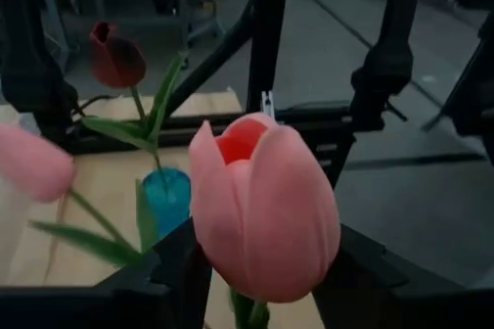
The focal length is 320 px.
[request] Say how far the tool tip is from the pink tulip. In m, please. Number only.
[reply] 0.037
